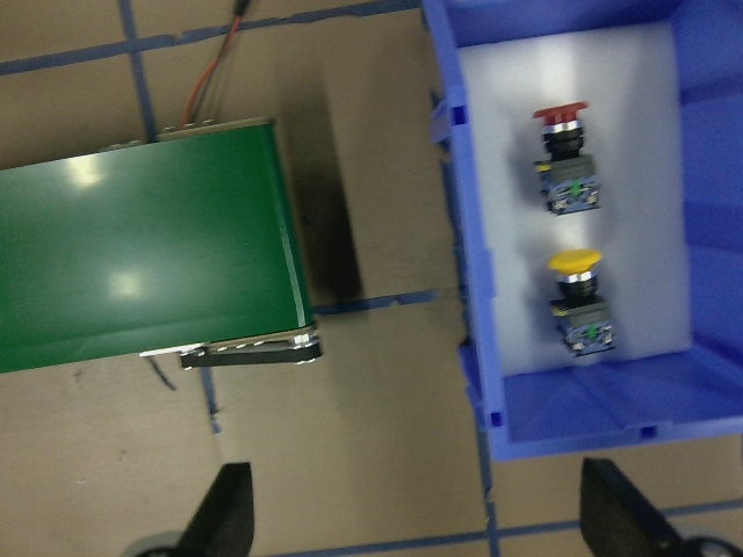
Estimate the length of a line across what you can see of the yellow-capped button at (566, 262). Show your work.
True span ≈ 3.7 cm
Edges: (548, 264), (600, 259)
Apparent span = √((600 − 548)² + (264 − 259)²) = 52 px
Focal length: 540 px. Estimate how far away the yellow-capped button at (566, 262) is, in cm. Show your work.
Depth = focal length × true span / apparent span = 540 × 3.7 / 52 = 38.4 cm
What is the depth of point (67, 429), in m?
0.50
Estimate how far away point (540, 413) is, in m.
0.38
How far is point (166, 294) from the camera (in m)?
0.40
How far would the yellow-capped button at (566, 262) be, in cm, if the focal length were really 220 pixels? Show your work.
Depth = focal length × true span / apparent span = 220 × 3.7 / 52 = 15.7 cm
